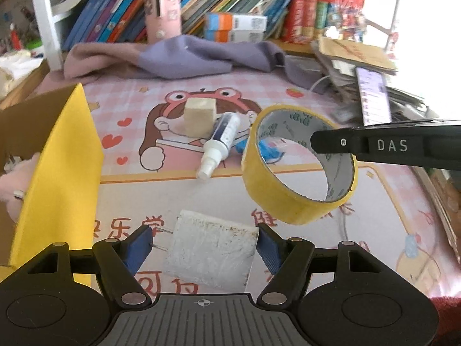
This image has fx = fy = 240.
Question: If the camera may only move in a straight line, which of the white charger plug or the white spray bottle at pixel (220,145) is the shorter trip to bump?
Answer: the white charger plug

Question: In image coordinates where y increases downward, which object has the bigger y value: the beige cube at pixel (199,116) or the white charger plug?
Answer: the white charger plug

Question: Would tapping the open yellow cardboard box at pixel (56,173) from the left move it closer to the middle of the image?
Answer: yes

